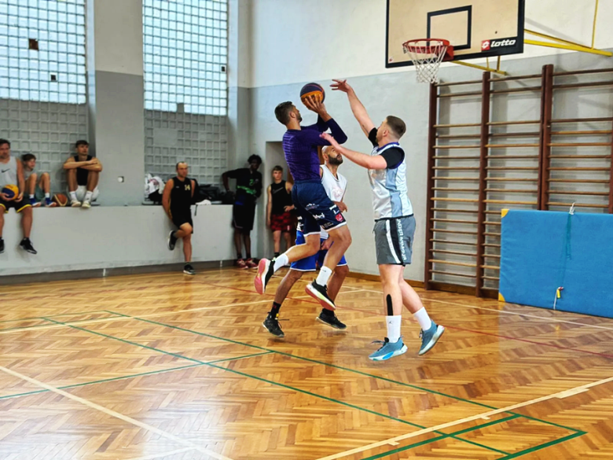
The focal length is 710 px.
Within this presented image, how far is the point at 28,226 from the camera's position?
394 inches

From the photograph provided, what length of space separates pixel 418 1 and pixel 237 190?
16.2ft

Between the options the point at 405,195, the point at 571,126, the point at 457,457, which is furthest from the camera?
the point at 571,126

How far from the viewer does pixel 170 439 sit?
3.82 metres

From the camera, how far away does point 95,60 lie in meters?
10.9

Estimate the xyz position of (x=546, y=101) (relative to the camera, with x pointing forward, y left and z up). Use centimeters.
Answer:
(862, -293, 157)

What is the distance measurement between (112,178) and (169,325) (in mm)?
4770

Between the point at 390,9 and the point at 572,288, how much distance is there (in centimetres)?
406

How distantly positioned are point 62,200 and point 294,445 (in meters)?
7.80

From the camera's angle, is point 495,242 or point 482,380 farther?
point 495,242

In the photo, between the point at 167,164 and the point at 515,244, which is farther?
the point at 167,164

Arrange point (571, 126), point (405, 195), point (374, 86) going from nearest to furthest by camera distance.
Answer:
point (405, 195)
point (571, 126)
point (374, 86)

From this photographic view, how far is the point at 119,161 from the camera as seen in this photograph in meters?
11.2

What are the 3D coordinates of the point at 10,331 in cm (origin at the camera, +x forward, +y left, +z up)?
(666, 279, -95)

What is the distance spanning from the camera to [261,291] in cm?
628

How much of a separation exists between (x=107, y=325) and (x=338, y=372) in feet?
9.13

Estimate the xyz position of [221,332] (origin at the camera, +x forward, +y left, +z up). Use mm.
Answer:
(6723, 810, -971)

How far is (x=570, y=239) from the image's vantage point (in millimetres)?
8164

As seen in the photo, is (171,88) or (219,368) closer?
(219,368)

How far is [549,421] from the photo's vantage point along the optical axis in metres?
4.23

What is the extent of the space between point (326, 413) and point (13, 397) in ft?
6.62

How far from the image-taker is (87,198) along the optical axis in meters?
10.6

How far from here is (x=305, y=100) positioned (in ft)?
19.9
